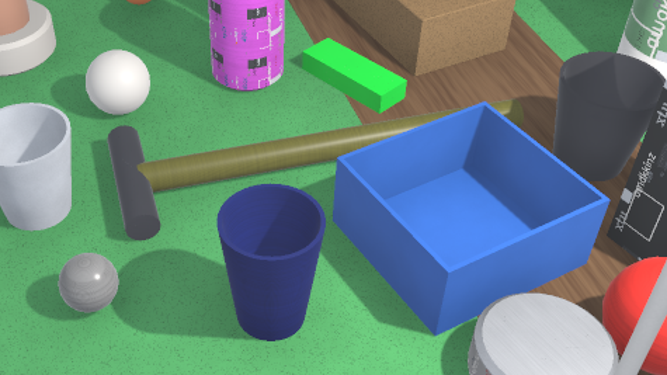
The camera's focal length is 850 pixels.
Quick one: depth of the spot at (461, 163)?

About 27.7 in

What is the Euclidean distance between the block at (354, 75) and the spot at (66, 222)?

About 11.4 in

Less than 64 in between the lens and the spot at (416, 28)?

Yes

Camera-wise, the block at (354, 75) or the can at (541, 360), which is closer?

The can

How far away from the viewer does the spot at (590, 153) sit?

About 27.0 in

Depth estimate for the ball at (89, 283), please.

About 21.8 in

